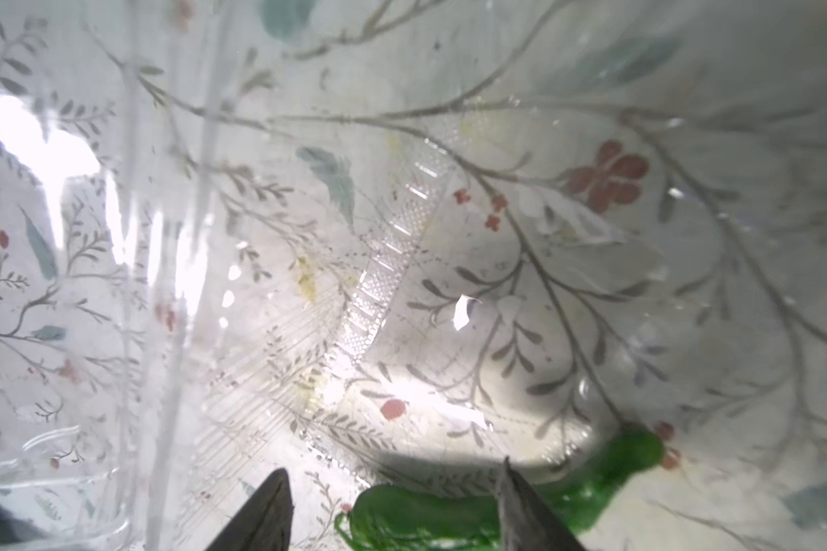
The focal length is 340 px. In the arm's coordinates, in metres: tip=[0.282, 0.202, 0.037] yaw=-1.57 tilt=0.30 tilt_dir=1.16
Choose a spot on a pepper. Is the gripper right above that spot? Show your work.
Pepper: pixel (405, 525)
Spot straight below the gripper: (423, 417)
Offset right in the picture ≈ -0.004 m
Offset up in the picture ≈ -0.039 m
Picture right, in the arm's axes = (cos(yaw), sin(yaw)) = (cos(-1.57), sin(-1.57)) = (0.001, -1.000)
Picture up, in the arm's axes = (-sin(yaw), cos(yaw)) = (1.000, 0.001)
Move = offset right * picture right + offset up * picture up = -0.004 * (0.001, -1.000) + (-0.039) * (1.000, 0.001) = (-0.039, 0.004) m
Target = tip + move = (0.282, 0.202) + (-0.039, 0.004) = (0.243, 0.206) m
Distance to move = sqrt((-0.039)^2 + 0.004^2) = 0.039 m
Lined up (within 0.02 m)? 0.039 >= 0.02, so no
